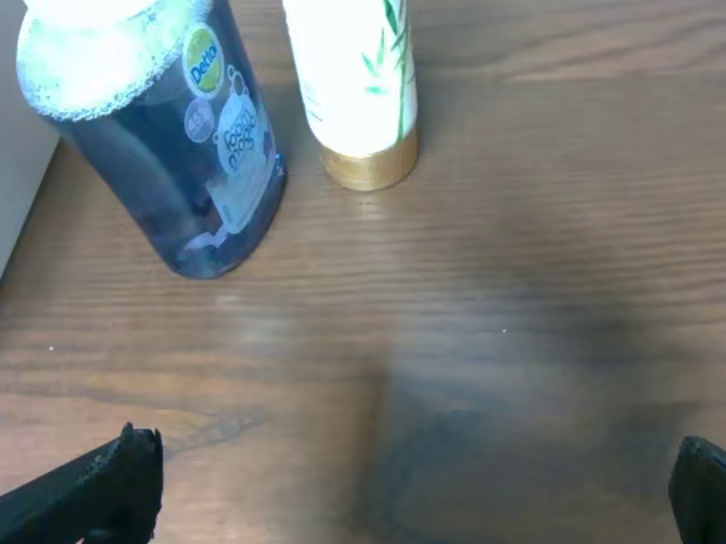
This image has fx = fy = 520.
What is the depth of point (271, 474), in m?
0.181
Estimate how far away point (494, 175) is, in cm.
24.4
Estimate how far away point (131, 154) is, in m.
0.163
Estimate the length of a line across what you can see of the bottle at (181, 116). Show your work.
Real size ~ 6.8 cm
Edge pixels: (83, 152), (257, 89)
Size in the image = sqrt((257 - 83)**2 + (152 - 89)**2) = 185 px
